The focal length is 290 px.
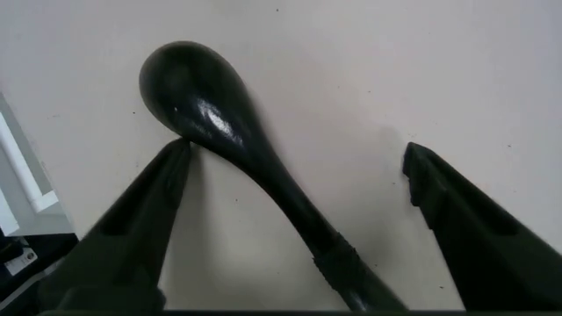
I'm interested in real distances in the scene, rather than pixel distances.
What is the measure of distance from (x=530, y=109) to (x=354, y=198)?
0.367ft

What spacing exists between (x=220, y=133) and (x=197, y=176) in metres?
0.030

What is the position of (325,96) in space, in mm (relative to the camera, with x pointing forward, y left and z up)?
(139, -23, 30)

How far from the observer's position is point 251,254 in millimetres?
120

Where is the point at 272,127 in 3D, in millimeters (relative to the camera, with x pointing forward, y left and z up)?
(134, 3, 14)

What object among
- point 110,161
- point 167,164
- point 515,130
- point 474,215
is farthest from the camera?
point 515,130

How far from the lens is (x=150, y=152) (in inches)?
4.98

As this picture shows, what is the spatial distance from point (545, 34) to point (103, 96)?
0.242m

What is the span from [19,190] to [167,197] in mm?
411

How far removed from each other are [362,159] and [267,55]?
0.069 metres

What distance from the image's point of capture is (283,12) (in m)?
0.148

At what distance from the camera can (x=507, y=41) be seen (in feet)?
0.521

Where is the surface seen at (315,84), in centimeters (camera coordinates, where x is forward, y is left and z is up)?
(14.0, -1.8, 3.7)

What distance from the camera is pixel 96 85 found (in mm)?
131

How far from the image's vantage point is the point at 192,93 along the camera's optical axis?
108mm

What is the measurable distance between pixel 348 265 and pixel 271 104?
78mm

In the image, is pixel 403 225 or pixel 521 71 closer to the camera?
pixel 403 225

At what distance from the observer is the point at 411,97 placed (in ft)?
0.473

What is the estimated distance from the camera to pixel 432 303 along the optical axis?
4.83 inches

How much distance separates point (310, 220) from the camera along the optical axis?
10.9 centimetres

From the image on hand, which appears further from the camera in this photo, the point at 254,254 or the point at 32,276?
the point at 32,276

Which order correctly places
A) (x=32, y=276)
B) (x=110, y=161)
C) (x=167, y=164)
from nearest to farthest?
(x=167, y=164) → (x=110, y=161) → (x=32, y=276)
